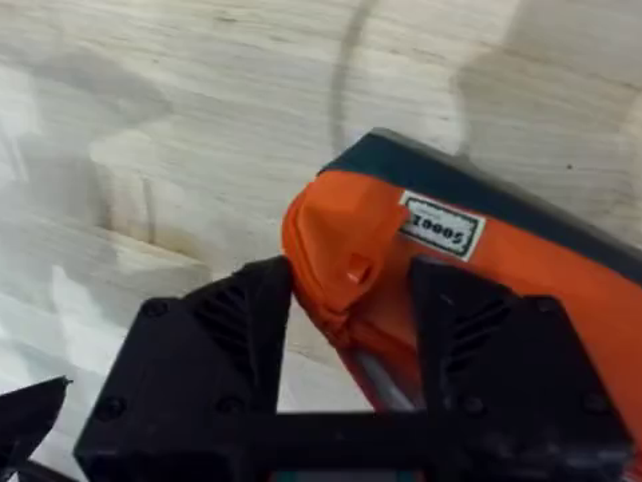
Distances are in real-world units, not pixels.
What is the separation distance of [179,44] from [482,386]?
9.13 inches

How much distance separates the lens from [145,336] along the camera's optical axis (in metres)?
0.138

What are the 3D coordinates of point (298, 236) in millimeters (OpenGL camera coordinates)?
(-10, 2, -219)

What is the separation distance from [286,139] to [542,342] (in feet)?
0.578

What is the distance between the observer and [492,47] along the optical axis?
0.685 feet

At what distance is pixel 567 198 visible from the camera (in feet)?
0.731

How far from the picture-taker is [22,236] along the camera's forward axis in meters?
0.369

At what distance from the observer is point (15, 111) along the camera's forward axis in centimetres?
32.3

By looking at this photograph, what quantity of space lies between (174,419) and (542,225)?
0.176 m

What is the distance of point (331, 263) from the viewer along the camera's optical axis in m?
0.207

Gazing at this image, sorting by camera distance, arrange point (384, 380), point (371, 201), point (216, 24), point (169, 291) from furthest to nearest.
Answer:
1. point (169, 291)
2. point (216, 24)
3. point (371, 201)
4. point (384, 380)

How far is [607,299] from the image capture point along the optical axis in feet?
0.643

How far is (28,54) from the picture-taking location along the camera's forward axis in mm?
300

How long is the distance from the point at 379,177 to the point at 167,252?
0.168 m

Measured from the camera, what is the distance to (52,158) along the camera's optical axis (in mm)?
328

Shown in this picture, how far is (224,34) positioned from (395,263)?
147mm

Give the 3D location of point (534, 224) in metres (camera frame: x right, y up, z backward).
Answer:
(0.097, 0.008, -0.217)

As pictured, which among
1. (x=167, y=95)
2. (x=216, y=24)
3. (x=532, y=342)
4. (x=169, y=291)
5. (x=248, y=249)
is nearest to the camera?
(x=532, y=342)

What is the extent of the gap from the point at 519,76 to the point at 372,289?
0.373 feet

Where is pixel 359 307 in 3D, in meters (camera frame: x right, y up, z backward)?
(0.016, -0.027, -0.202)

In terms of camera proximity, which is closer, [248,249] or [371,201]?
[371,201]

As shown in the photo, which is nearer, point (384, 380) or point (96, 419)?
point (96, 419)
